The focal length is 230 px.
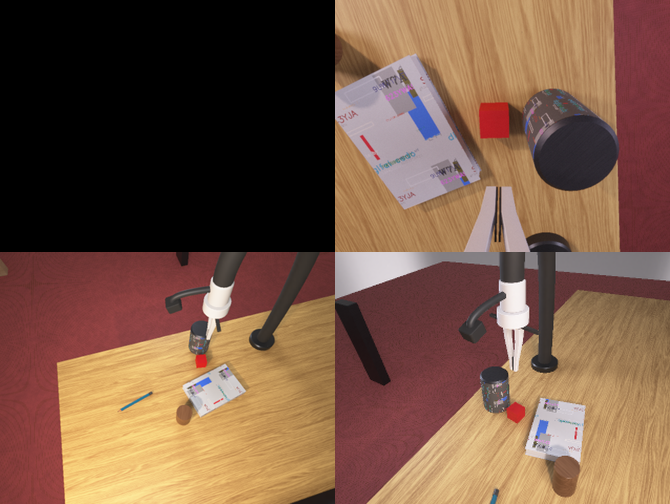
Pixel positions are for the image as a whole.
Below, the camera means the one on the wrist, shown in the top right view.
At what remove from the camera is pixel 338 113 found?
0.878ft

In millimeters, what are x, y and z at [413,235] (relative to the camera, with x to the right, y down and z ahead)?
(-141, 175, 366)

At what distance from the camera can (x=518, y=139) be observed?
309 mm

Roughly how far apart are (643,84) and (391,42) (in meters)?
1.238

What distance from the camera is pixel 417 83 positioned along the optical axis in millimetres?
257

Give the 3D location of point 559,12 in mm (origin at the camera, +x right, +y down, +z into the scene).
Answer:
(63, -125, 254)

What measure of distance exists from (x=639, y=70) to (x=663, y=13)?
25.8 cm

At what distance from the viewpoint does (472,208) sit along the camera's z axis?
0.349m

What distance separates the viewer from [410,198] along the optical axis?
0.314m

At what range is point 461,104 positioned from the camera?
0.290m

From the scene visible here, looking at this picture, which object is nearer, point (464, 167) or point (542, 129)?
point (542, 129)

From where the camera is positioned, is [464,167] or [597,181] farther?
[464,167]

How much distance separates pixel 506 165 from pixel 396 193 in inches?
6.05

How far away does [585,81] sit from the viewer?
0.282 metres

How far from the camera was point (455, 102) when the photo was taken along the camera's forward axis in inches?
11.36

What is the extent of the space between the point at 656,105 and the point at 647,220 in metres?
0.787

